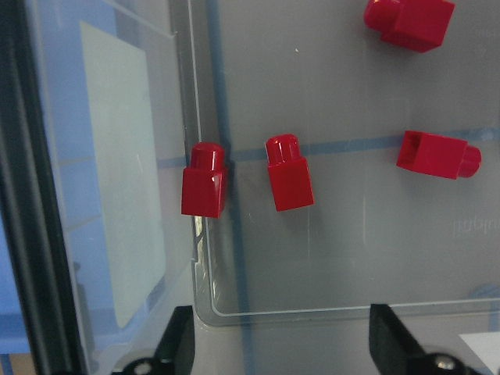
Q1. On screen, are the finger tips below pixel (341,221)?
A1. yes

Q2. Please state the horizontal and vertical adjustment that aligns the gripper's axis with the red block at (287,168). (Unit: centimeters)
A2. right: 1.3, then up: 6.0

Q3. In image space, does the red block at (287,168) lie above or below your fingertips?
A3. above

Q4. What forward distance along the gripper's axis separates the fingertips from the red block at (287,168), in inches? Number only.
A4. 4.9

